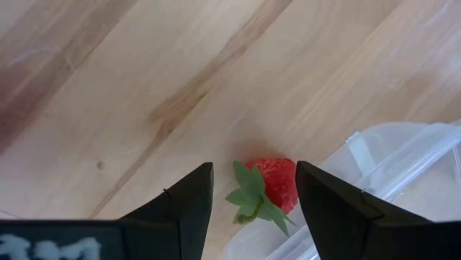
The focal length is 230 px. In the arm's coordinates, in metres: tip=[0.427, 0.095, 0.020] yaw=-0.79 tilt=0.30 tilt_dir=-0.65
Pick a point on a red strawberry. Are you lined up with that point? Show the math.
Red strawberry: at (277, 183)
Going straight down, the gripper lands at: (237, 150)
Error right in the picture ≈ 0.020 m
Error up in the picture ≈ -0.017 m
Picture right, in the arm's axes = (cos(yaw), sin(yaw)) = (cos(-0.79), sin(-0.79)) = (0.704, -0.710)
Picture up, in the arm's axes = (-sin(yaw), cos(yaw)) = (0.710, 0.704)
Move = error right * picture right + error up * picture up = 0.020 * (0.704, -0.710) + (-0.017) * (0.710, 0.704) = (0.002, -0.026) m
Target = tip + move = (0.427, 0.095) + (0.002, -0.026) = (0.429, 0.069) m
Distance to move = sqrt(0.002^2 + (-0.026)^2) = 0.026 m
Lined up (within 0.02 m)? 0.026 >= 0.02, so no
